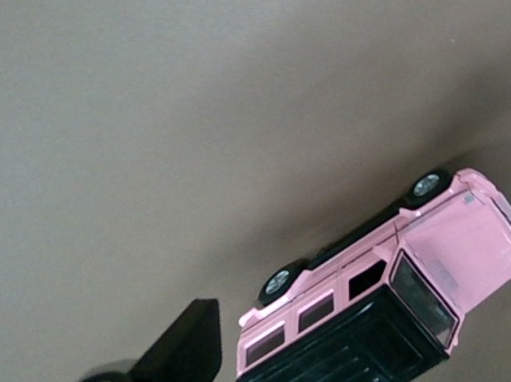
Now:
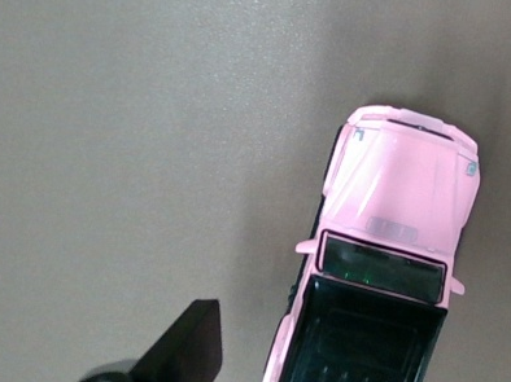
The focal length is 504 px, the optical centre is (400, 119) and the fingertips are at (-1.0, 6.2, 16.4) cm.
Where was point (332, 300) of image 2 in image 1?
[387, 308]
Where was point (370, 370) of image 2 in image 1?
[374, 366]
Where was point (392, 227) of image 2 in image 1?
[444, 273]
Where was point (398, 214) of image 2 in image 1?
[453, 267]
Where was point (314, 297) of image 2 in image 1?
[378, 300]
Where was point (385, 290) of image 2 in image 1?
[419, 319]
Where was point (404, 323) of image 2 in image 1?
[417, 349]
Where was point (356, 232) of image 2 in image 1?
[419, 263]
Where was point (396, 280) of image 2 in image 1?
[427, 314]
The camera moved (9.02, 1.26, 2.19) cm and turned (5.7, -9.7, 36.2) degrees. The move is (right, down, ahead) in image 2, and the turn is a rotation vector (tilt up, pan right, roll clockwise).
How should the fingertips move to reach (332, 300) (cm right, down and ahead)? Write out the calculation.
In image 1: (387, 308)
Lens distortion: small
With the camera's turn undone = (387, 308) rotated by (-5.7, 9.7, -36.2) degrees = (608, 312)
Shift in x = 608 − 332 = 276 px
Pixels from centre = 608 − 400 = 208 px
Depth = (focal length × move right − pixels from centre × move ahead) ÷ shift = (504 × 9.02 − 208 × 2.19) ÷ 276 = (4546.08 − 455.52) ÷ 276 = 4090.56 ÷ 276 = 14.8 cm
Right of the camera = (x − centre x) × depth ÷ focal length = (332 − 400) × 14.8 ÷ 504 = -2.0 cm
Down from the camera = (y − centre y) × depth ÷ focal length = (300 − 119) × 14.8 ÷ 504 = 5.3 cm
Offset = (right, down, depth) − fingertips = (-2.0, 5.3, 14.8) − (-1.0, 6.2, 16.4) = (-1.0, -0.9, -1.6) cm
Would the fingertips close on that exact spot? maybe
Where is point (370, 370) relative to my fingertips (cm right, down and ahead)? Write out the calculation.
In image 1: (374, 366)
Lens distortion: small
With the camera's turn undone = (374, 366) rotated by (-5.7, 9.7, -36.2) degrees = (636, 374)
Shift in x = 636 − 370 = 266 px
Pixels from centre = 636 − 400 = 236 px
Depth = (focal length × move right − pixels from centre × move ahead) ÷ shift = (504 × 9.02 − 236 × 2.19) ÷ 266 = (4546.08 − 516.84) ÷ 266 = 4029.24 ÷ 266 = 15.1 cm
Right of the camera = (x − centre x) × depth ÷ focal length = (370 − 400) × 15.1 ÷ 504 = -0.9 cm
Down from the camera = (y − centre y) × depth ÷ focal length = (370 − 119) × 15.1 ÷ 504 = 7.5 cm
Offset = (right, down, depth) − fingertips = (-0.9, 7.5, 15.1) − (-1.0, 6.2, 16.4) = (0.1, 1.3, -1.3) cm
Would the fingertips close on that exact spot? maybe
